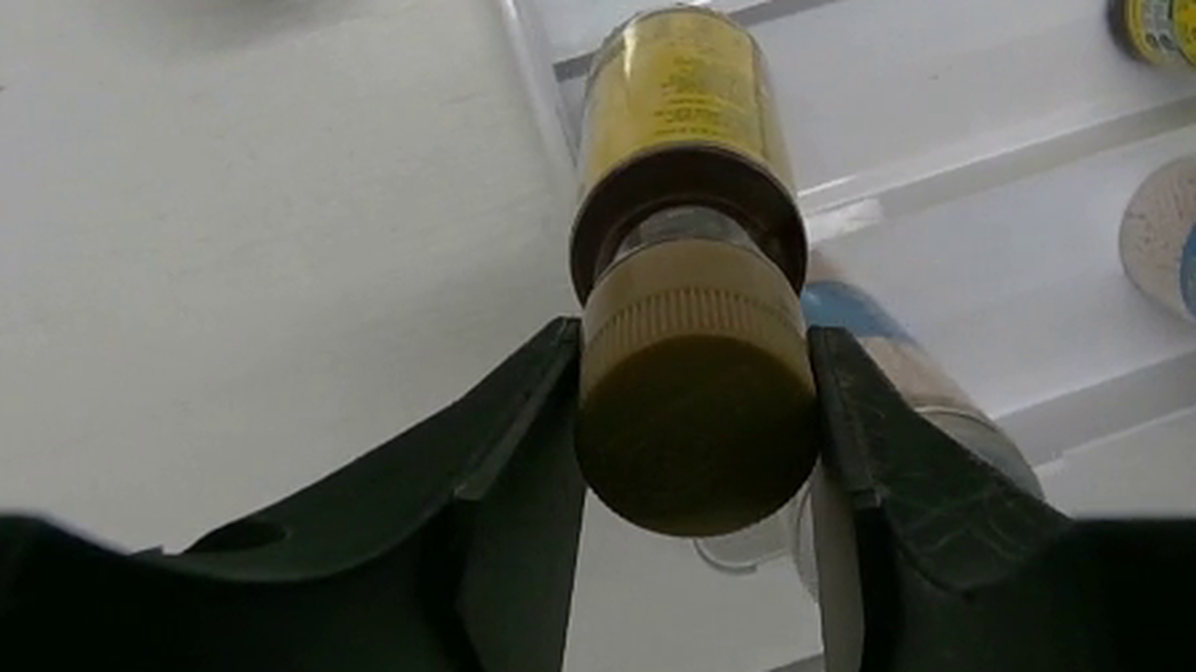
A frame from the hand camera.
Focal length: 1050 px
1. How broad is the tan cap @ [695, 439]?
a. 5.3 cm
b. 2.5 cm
b
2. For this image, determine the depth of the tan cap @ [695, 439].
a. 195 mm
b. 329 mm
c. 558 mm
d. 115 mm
d
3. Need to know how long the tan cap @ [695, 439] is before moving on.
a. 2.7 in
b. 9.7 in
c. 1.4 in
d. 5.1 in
c
